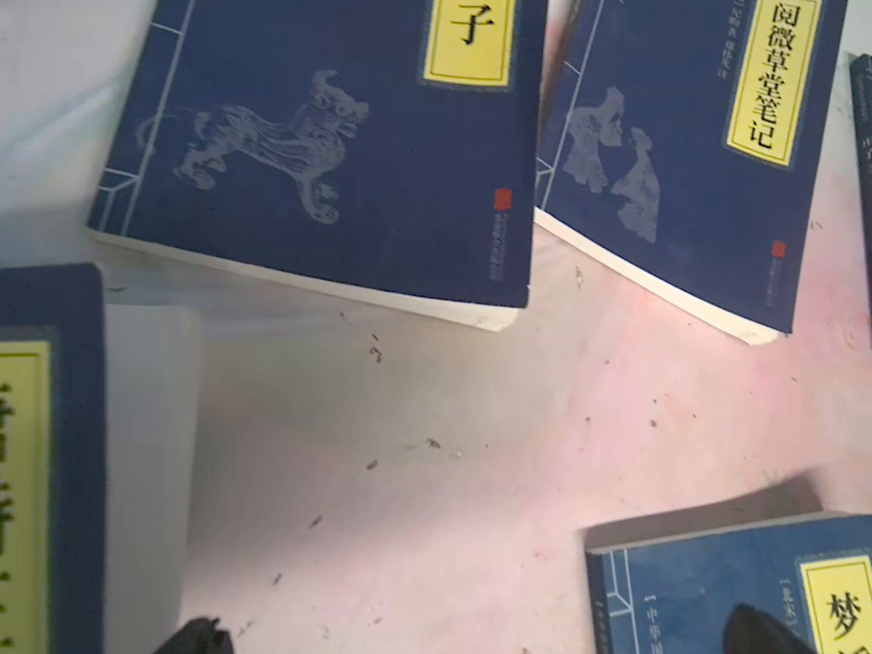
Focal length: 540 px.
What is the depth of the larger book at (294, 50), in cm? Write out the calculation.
Real size: about 12.7 cm
Edge pixels: (145, 41), (541, 67)
Size in pixels = sqrt((541 - 145)^2 + (67 - 41)^2) = 397 px
Depth = focal length * real size / size in pixels = 540 * 12.7 / 397 = 17.3 cm
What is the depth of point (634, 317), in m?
0.222
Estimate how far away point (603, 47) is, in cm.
23.6
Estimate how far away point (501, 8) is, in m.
0.193
